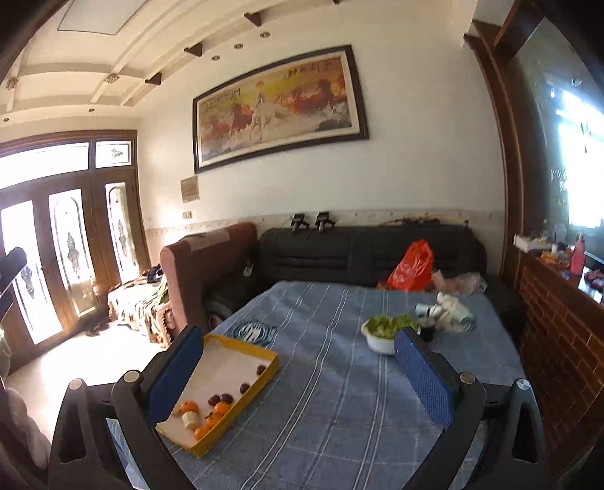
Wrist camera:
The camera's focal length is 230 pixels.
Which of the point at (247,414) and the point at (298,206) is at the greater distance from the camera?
The point at (298,206), by depth.
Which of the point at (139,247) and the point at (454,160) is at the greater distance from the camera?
The point at (139,247), by depth.
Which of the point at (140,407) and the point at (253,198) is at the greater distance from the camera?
The point at (253,198), by depth.
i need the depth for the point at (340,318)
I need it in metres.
Roughly 0.72m.
